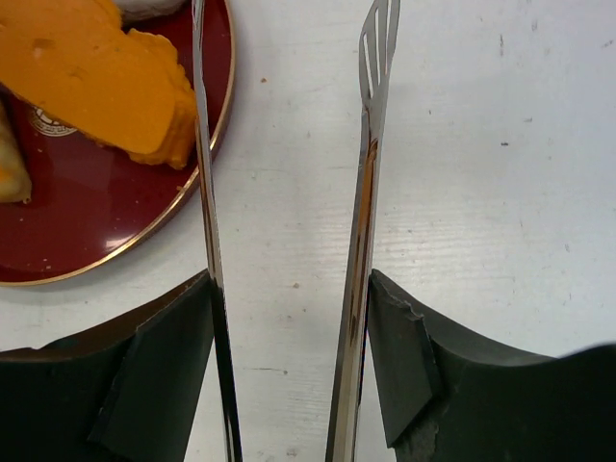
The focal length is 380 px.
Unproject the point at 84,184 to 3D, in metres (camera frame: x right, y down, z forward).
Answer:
(-0.168, -0.039, 0.280)

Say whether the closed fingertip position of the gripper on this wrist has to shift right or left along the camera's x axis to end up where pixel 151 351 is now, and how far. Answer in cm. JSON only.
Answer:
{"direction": "left", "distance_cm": 3.0}

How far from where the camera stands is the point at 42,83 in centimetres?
23.9

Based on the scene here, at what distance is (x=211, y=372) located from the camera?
0.814 ft

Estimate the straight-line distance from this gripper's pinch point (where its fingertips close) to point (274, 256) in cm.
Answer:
10.4

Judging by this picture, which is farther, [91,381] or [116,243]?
[116,243]

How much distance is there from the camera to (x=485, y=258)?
23.0cm

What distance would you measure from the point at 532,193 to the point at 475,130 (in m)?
0.053

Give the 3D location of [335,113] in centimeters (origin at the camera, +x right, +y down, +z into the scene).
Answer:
(1.9, -8.6, 26.1)

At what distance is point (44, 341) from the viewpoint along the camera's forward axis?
27.1cm

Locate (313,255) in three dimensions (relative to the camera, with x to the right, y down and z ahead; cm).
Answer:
(0.3, 1.2, 24.8)

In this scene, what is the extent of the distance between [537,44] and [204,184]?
0.787 feet

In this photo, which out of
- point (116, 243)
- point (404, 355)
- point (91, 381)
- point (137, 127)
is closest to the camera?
point (91, 381)

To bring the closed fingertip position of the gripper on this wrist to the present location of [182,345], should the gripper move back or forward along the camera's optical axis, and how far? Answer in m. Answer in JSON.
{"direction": "back", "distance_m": 0.043}

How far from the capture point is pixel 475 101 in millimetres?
246

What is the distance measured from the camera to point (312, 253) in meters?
0.249

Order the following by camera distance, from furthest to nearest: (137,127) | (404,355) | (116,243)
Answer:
(116,243) > (137,127) > (404,355)

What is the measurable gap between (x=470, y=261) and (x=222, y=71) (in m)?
0.211

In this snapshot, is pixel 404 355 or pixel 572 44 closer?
pixel 404 355

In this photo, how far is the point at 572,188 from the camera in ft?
0.749

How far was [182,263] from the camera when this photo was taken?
263 mm

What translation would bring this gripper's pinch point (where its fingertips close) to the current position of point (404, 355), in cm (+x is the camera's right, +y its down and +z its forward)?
(3.0, 1.3, -5.7)

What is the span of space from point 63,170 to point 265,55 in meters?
0.176

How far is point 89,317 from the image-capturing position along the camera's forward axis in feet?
0.879

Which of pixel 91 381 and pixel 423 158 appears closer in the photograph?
pixel 91 381

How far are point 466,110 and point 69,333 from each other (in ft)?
1.038

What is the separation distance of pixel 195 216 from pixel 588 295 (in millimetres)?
253
